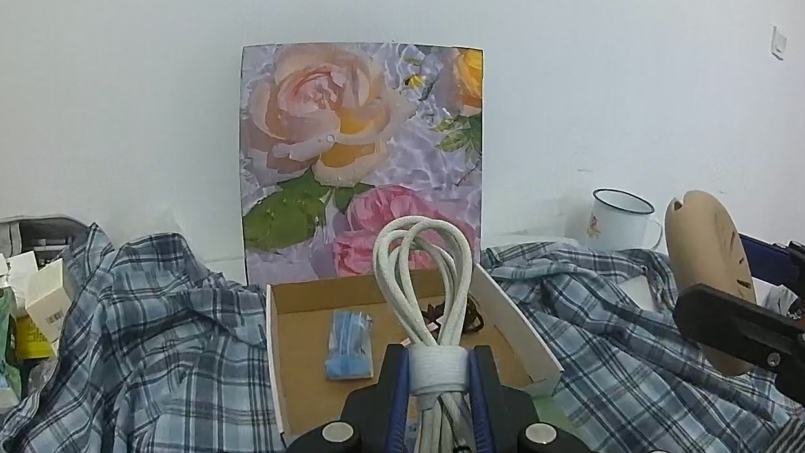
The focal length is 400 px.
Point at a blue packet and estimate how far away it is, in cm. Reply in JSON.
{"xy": [350, 358], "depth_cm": 33.3}
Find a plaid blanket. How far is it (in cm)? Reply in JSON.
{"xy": [160, 382], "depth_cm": 29.2}
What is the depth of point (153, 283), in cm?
35.7
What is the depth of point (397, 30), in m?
0.46
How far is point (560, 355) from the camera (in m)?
0.40
